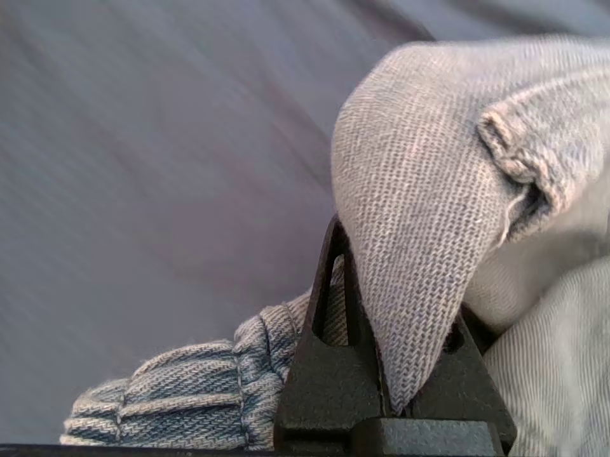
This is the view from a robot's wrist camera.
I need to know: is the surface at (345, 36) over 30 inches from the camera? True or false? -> False.
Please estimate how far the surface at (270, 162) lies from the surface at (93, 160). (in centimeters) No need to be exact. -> 10
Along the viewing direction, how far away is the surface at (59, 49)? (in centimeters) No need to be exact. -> 27
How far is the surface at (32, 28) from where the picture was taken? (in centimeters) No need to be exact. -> 27
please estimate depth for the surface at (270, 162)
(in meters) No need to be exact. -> 0.27
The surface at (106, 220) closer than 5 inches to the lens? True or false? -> False.
